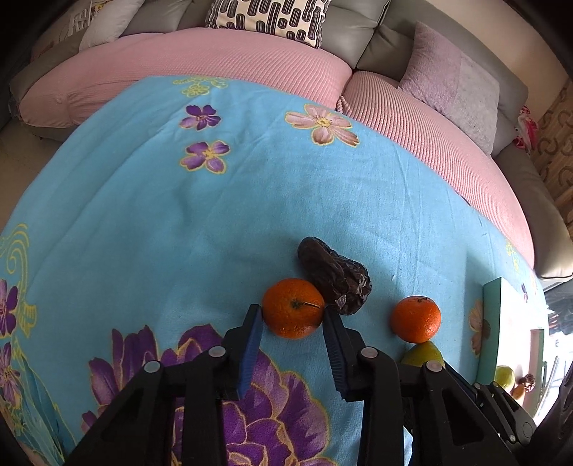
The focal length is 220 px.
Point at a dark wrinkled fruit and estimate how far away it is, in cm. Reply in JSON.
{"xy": [333, 276], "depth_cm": 12.7}
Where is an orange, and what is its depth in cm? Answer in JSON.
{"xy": [292, 309], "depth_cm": 10.9}
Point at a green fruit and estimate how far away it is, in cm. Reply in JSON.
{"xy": [423, 355], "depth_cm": 12.1}
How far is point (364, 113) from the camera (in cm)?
32.1
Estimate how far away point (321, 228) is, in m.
0.166
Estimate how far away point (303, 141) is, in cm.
20.2
